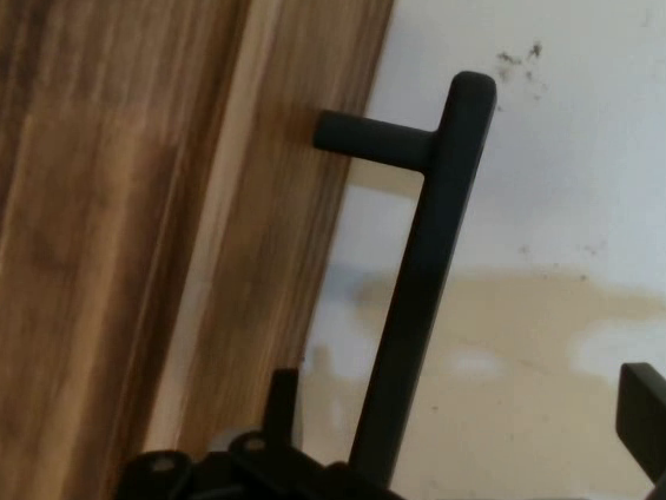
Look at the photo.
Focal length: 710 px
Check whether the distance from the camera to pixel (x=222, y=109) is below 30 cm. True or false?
True.
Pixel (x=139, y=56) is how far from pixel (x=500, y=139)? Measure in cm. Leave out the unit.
16.6
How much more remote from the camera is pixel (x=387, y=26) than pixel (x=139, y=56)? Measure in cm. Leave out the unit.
13.1
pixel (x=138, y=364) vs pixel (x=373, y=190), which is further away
pixel (x=373, y=190)
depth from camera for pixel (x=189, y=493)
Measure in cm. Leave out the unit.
11.8
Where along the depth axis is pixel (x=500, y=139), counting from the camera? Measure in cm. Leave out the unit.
29.9
